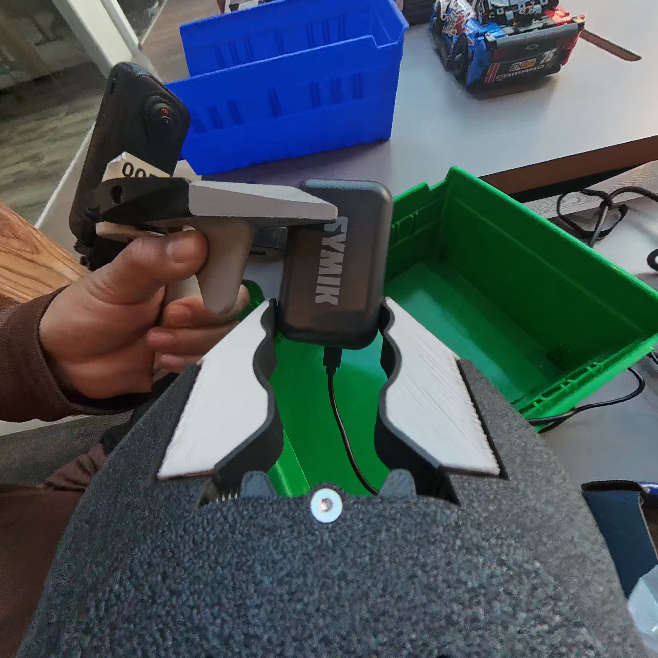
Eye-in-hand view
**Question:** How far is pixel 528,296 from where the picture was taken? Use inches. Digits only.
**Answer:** 10.2

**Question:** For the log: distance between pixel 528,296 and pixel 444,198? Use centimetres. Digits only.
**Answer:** 12.8

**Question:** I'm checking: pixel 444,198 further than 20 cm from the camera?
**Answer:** yes

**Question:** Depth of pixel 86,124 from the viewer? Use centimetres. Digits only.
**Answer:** 260.5

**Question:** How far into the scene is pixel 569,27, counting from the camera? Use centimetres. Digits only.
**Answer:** 32.2

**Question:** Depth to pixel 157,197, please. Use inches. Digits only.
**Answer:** 4.8

